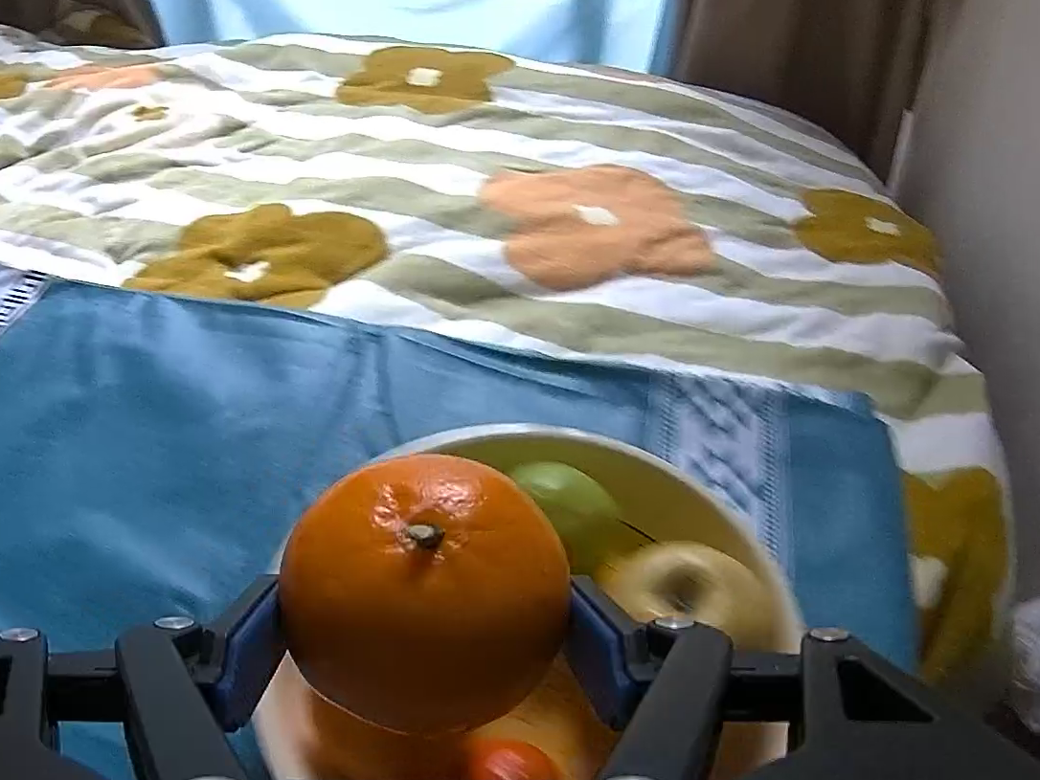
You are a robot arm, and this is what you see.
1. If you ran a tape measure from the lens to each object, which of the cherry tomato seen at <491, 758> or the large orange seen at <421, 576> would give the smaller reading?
the large orange
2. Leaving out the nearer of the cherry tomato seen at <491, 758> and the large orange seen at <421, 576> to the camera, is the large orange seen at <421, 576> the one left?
no
